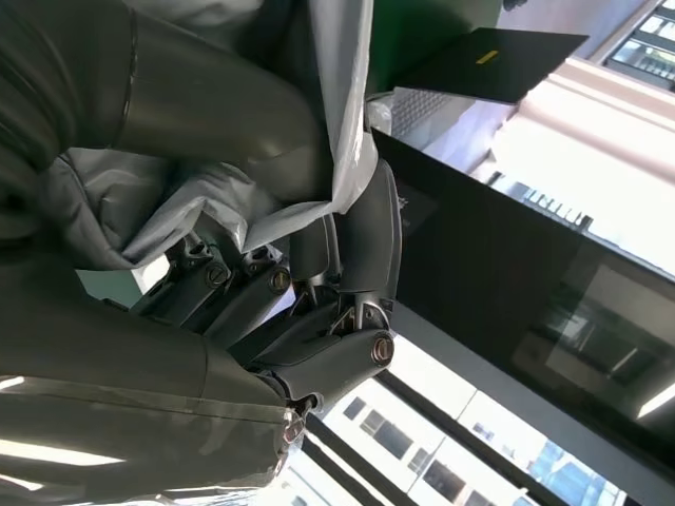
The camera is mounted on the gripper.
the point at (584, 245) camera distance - 329 mm.
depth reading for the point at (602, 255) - 323 mm.
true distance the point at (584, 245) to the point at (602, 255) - 14 mm.
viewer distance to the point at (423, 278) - 316 mm.
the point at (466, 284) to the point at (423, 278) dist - 30 mm.
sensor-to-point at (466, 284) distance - 312 mm.
